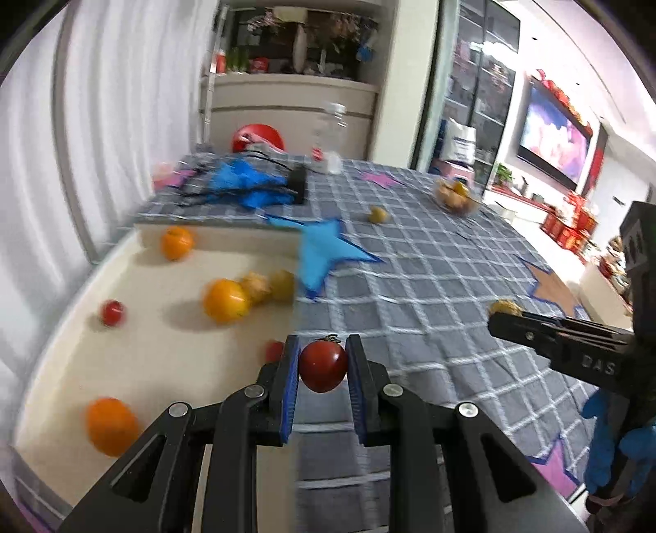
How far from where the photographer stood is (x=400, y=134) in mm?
1316

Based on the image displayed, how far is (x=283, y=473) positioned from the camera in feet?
0.367

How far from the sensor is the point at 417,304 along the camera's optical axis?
9.30 inches

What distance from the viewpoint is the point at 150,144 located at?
816 millimetres

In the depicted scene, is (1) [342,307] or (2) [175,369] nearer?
(2) [175,369]

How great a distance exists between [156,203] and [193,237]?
16.5 centimetres

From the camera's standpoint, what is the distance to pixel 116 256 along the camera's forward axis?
0.655 ft

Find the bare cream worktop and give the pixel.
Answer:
(82, 349)

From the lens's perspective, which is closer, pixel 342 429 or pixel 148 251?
pixel 342 429

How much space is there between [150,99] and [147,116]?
0.087 m

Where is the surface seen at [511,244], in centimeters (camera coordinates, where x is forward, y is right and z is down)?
(38.5, 36.8, -6.9)

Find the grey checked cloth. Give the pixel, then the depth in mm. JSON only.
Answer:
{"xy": [431, 287], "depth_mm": 258}

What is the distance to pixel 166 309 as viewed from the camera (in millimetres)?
188

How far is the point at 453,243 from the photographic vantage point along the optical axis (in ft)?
1.133

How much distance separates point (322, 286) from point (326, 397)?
111mm

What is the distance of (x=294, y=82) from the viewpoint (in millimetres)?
1131

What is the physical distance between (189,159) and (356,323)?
598mm

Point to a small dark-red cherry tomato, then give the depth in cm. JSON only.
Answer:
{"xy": [323, 366], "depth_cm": 9.8}

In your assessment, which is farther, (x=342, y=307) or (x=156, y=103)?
(x=156, y=103)

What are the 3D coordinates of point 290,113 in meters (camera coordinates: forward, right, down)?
(1.268, -0.188, -0.998)
